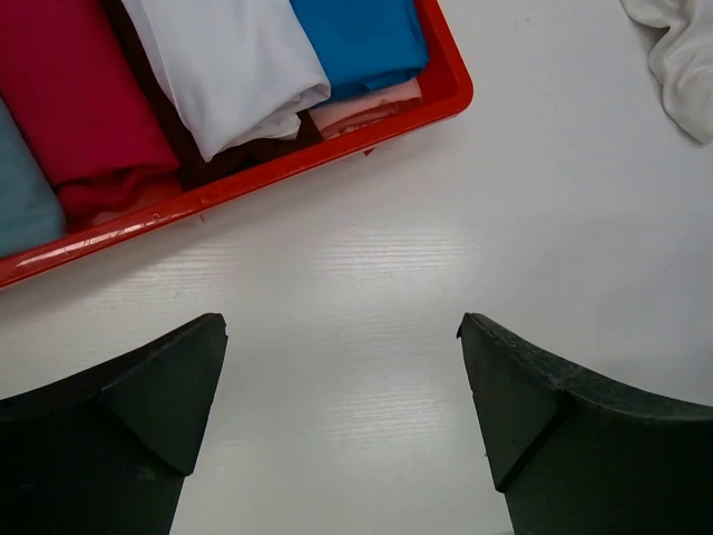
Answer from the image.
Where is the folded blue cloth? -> The folded blue cloth is in the red tray, next to the folded white cloth.
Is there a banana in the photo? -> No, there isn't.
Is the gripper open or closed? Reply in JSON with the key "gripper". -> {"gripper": "open"}
The red tray at [279, 174]: left or right of the hand? -> left
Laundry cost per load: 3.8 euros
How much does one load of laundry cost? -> One load of laundry costs 3.8 euros.
How far past the fingertips, in the pointing direction, is the red tray at [279, 174]? -> 145 mm
